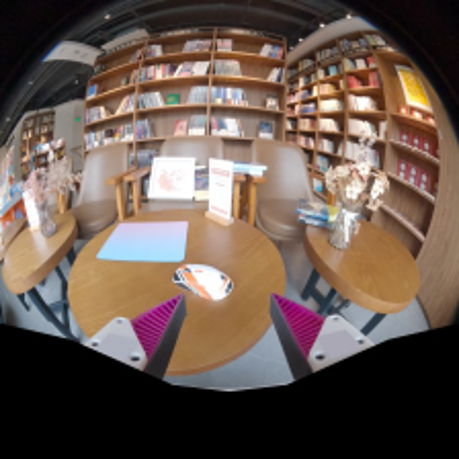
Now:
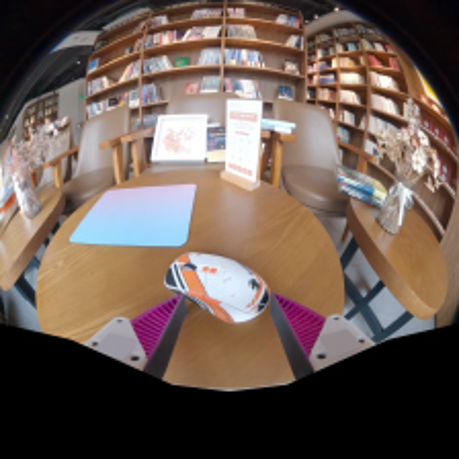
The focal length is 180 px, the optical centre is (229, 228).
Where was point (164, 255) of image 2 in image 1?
[171, 266]
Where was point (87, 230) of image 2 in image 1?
[110, 251]
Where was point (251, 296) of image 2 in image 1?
[221, 283]
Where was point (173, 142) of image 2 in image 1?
[166, 182]
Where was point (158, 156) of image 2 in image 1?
[154, 194]
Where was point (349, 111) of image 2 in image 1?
[328, 139]
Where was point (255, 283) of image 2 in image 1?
[224, 278]
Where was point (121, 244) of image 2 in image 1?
[141, 260]
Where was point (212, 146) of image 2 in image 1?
[198, 186]
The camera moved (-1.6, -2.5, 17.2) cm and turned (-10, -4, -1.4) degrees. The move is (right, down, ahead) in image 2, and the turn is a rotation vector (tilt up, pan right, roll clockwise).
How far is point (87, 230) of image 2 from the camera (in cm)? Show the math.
Match in image 1: (110, 251)
Lens distortion: too large to triangulate
Depth ≈ 27.7 cm
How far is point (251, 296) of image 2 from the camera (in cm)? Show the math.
Match in image 1: (221, 283)
Lens distortion: small
With the camera's turn undone = (221, 283) rotated by (10, 4, 1.4) degrees = (233, 250)
Shift in y = 250 − 296 = -46 px
Pixels from centre = 250 − 228 = 22 px
Depth = (focal length × move down − pixels from centre × move ahead) ÷ shift = (180 × (-2.5) − 22 × 17.2) ÷ (-46) = (-450 − 378.4) ÷ (-46) = -828.4 ÷ (-46) = 18.0 cm
